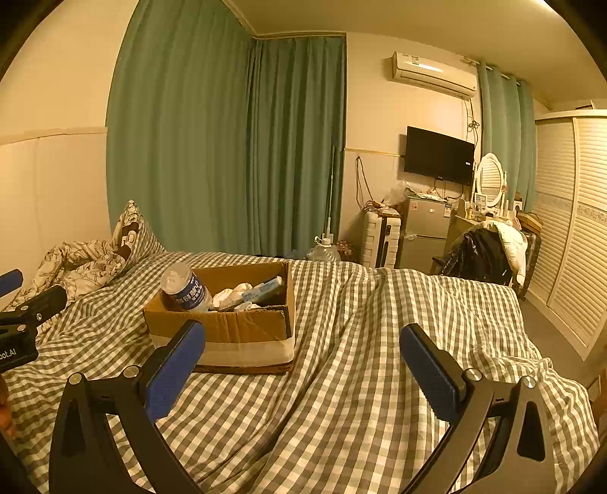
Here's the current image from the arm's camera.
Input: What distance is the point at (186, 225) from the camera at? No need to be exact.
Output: The point at (186, 225) is at a depth of 1.3 m.
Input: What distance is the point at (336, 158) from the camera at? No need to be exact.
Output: The point at (336, 158) is at a depth of 2.1 m.
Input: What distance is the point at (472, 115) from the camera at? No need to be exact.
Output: The point at (472, 115) is at a depth of 1.6 m.
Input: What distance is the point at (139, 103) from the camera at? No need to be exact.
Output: The point at (139, 103) is at a depth of 0.7 m.
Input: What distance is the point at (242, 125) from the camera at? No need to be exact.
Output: The point at (242, 125) is at a depth of 1.9 m.
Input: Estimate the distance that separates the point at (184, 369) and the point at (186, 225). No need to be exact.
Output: The distance from the point at (184, 369) to the point at (186, 225) is 1.4 m.
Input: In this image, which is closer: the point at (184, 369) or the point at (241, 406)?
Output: Of the point at (184, 369) and the point at (241, 406), the camera is closer to the point at (184, 369).
